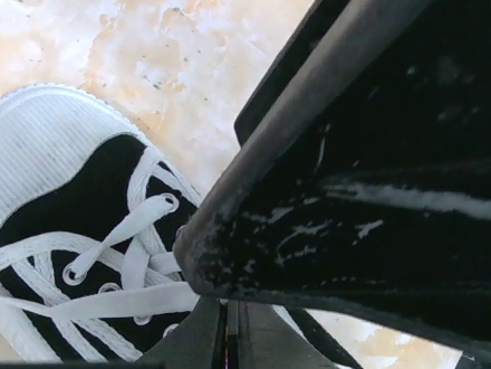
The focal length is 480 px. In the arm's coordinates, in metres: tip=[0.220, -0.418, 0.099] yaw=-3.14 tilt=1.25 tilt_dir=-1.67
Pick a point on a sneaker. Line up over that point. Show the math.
Sneaker: pixel (71, 204)
Spot straight below the gripper: (235, 284)
Error right in the picture ~ -0.052 m
Error up in the picture ~ 0.036 m
Picture right, in the arm's axes = (cos(yaw), sin(yaw)) = (cos(-3.14), sin(-3.14)) = (-1.000, -0.002)
Picture up, in the arm's axes = (-sin(yaw), cos(yaw)) = (0.002, -1.000)
Move = error right * picture right + error up * picture up = -0.052 * (-1.000, -0.002) + 0.036 * (0.002, -1.000) = (0.052, -0.036) m
Goal = tip + move = (0.220, -0.418) + (0.052, -0.036) = (0.272, -0.454) m
Distance to move = sqrt(0.052**2 + (-0.036)**2) = 0.063 m
Lined up already (within 0.02 m)? 0.063 >= 0.02, so no
